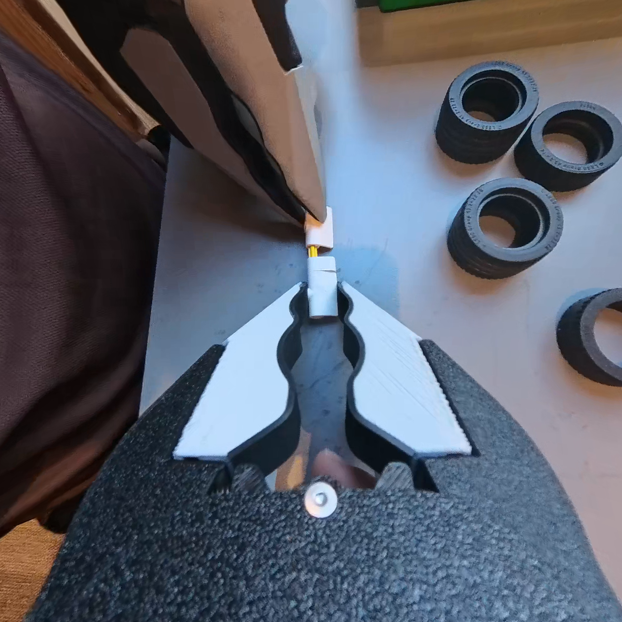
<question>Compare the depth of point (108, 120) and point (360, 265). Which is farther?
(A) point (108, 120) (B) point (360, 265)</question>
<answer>(A) point (108, 120)</answer>
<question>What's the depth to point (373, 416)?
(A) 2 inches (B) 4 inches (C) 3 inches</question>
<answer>(C) 3 inches</answer>
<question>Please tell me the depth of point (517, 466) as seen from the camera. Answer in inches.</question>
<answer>2 inches</answer>
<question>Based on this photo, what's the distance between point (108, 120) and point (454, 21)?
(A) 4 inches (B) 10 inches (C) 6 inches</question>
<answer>(B) 10 inches</answer>
